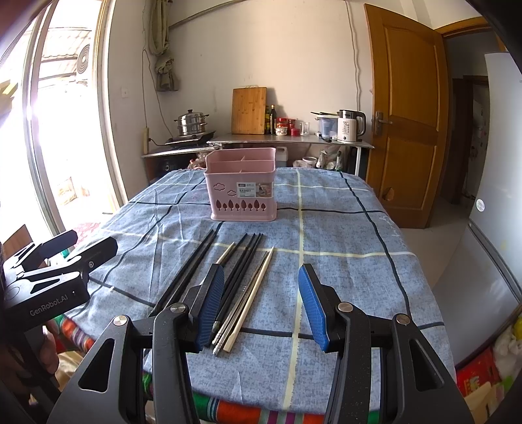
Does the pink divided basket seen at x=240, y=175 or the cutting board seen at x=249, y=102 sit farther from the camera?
the cutting board
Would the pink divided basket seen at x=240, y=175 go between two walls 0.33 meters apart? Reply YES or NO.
YES
